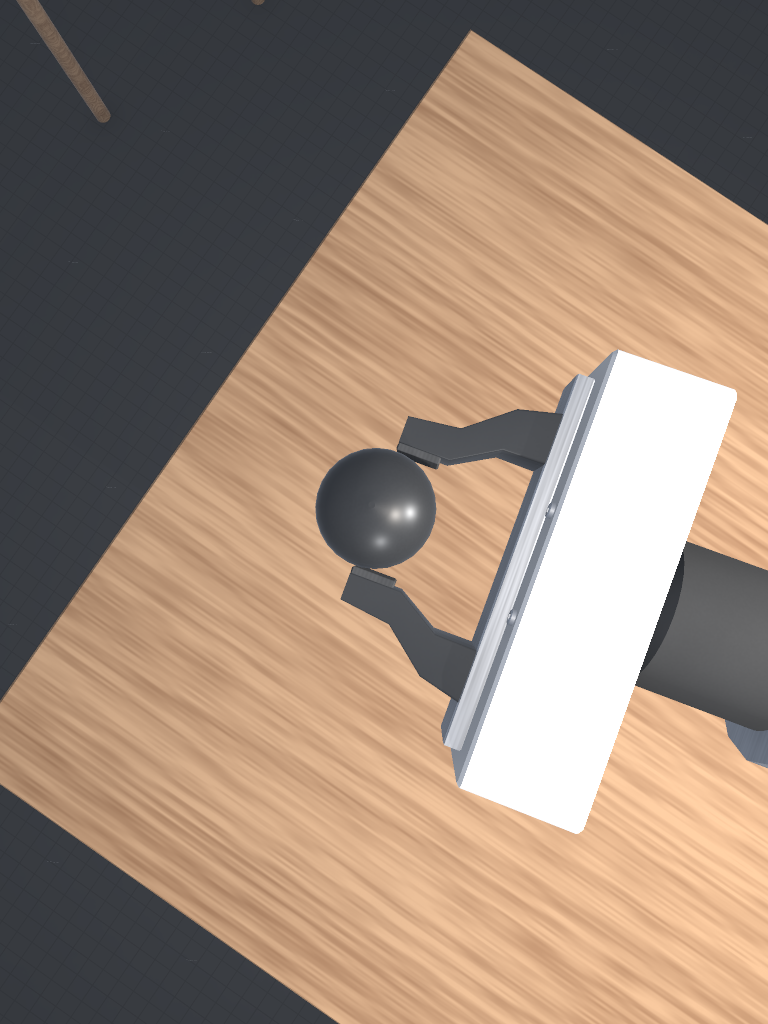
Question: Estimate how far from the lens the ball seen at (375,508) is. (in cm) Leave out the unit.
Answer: 19.8

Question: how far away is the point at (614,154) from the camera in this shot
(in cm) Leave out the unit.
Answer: 52.2

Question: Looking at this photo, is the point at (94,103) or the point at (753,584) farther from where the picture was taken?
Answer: point at (94,103)

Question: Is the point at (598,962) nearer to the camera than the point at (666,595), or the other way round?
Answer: point at (666,595)

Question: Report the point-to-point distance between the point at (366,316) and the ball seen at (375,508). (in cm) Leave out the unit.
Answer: 35.3

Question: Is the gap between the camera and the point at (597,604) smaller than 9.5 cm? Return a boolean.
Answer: False

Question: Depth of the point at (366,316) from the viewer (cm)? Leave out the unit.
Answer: 51.6

